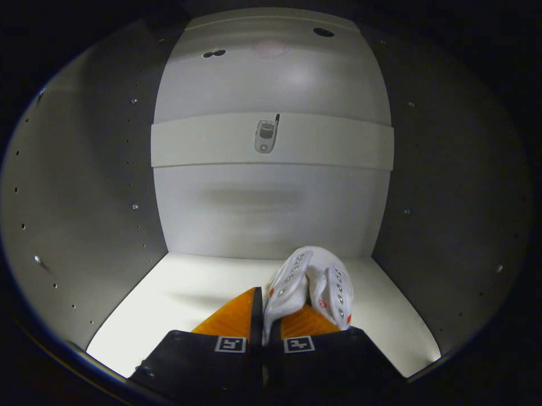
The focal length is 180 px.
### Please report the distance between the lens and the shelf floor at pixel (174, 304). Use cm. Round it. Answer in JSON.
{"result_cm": 16}

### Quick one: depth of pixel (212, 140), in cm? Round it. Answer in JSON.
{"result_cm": 22}

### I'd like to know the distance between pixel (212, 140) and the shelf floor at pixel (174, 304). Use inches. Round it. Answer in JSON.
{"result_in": 9}

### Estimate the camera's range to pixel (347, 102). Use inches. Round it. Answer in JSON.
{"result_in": 8}

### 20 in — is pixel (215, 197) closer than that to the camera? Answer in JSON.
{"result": true}

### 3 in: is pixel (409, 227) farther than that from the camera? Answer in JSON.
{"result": true}

